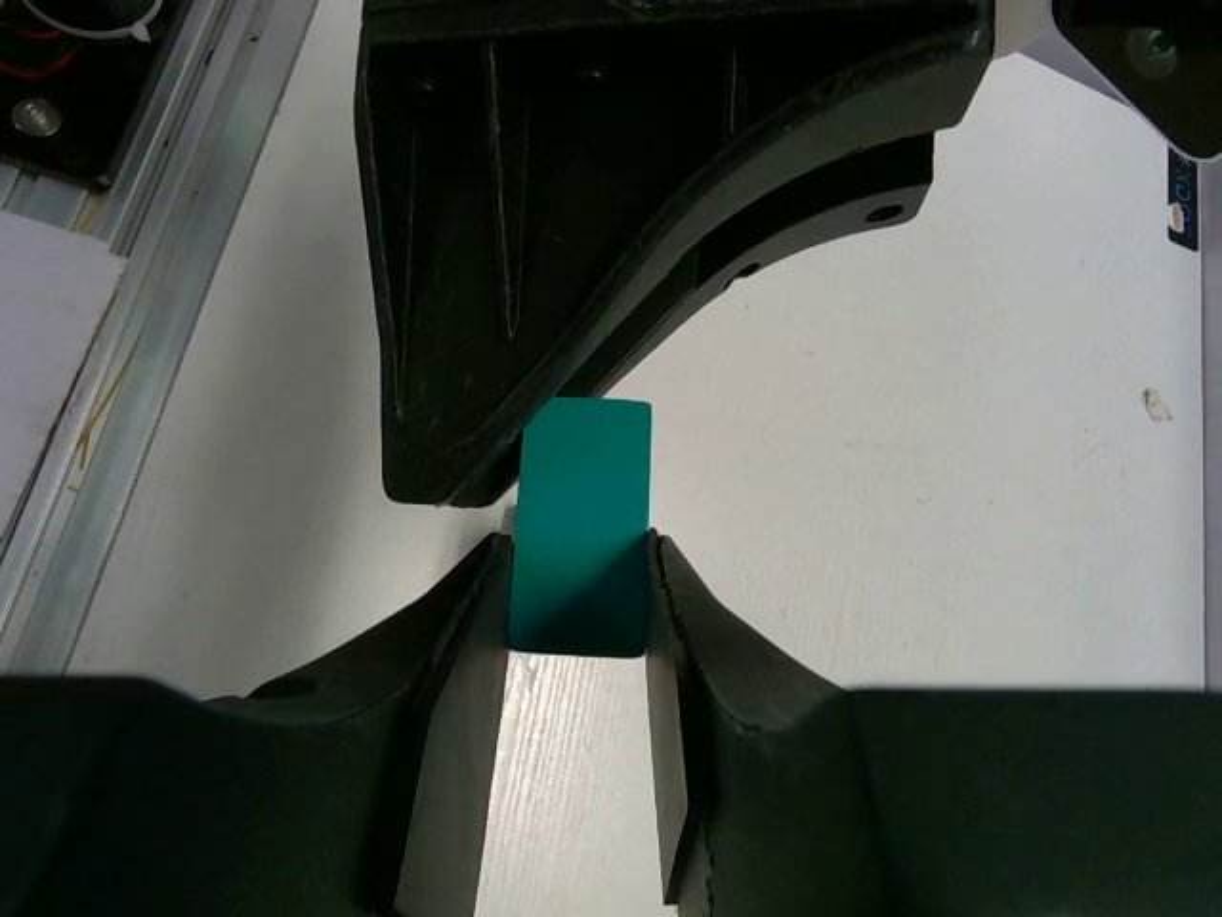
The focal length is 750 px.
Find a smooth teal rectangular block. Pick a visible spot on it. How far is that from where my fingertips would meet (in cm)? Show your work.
Where the fingertips would meet: at (579, 553), depth ≈ 14.9 cm
Smooth teal rectangular block: at (579, 600), depth ≈ 13.6 cm
Forward = object depth - fingertip depth = 13.6 - 14.9 = -1.3 cm
Right of the fingertips ≈ 0.0 cm
Down from the fingertips ≈ 0.7 cm
Distance = √(forward² + right² + down²) = √((-1.3)² + 0.0² + 0.7²) = 1.5 cm
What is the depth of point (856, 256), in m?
0.512
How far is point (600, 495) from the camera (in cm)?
14.2
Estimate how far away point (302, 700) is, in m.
0.069
